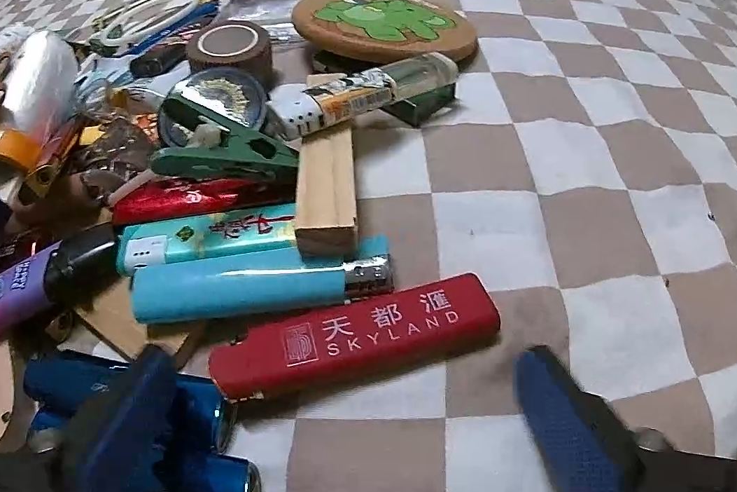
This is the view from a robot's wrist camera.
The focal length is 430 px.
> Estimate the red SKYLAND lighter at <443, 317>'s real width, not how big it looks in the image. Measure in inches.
0.8 inches
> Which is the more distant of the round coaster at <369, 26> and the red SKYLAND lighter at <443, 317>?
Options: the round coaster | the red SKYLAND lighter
the round coaster
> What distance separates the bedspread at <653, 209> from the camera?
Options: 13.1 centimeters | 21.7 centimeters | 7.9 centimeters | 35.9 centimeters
13.1 centimeters
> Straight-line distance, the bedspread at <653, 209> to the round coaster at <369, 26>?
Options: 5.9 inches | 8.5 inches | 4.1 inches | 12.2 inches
5.9 inches
